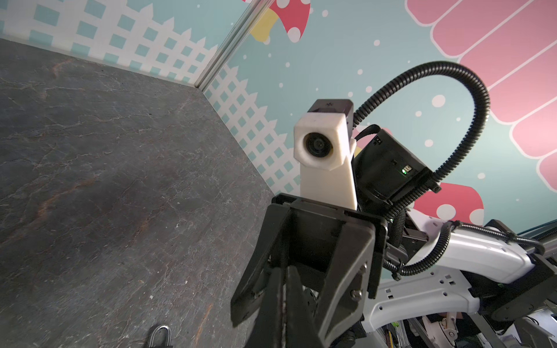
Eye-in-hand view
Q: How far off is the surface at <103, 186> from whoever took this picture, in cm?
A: 31.0
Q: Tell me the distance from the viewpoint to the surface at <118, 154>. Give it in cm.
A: 35.8
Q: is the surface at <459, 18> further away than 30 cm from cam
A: Yes.
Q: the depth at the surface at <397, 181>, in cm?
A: 19.2
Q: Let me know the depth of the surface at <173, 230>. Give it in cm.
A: 35.5
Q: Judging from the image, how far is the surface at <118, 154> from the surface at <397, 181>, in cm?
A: 45.0
